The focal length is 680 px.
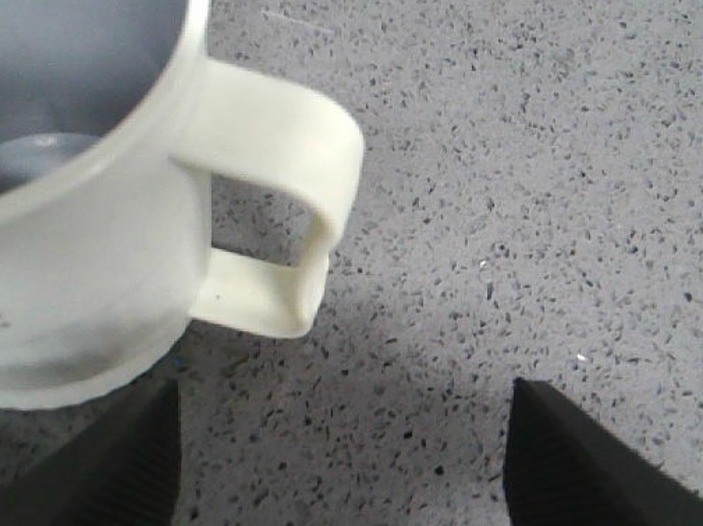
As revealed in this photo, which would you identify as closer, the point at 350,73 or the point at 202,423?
the point at 202,423

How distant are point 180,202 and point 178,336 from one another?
0.215 ft

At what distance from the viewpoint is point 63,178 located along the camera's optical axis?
0.082m

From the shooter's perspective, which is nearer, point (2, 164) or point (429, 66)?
point (2, 164)

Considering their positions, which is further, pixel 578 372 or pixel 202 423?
pixel 578 372

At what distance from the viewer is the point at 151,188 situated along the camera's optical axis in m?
0.099

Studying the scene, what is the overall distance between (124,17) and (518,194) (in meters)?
0.122

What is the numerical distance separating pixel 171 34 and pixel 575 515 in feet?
0.323

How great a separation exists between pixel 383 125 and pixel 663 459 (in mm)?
121

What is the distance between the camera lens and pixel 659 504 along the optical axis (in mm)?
78

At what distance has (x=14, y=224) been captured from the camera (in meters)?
0.082

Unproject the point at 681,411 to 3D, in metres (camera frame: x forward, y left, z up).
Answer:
(0.188, -0.089, -0.040)

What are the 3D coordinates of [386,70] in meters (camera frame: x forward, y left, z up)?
(0.219, -0.011, 0.061)

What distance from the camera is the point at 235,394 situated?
171 mm

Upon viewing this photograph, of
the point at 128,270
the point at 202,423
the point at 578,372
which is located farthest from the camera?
the point at 578,372

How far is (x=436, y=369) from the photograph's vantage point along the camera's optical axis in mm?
182

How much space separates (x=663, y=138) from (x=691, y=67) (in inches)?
1.36

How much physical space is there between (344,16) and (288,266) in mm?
91

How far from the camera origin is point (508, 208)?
20.5 centimetres

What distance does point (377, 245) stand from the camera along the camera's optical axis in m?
0.194

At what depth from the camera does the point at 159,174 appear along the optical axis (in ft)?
0.323

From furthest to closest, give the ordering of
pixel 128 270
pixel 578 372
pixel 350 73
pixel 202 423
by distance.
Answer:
pixel 350 73 → pixel 578 372 → pixel 202 423 → pixel 128 270

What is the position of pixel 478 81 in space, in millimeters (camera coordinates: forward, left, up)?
(223, -41, 59)
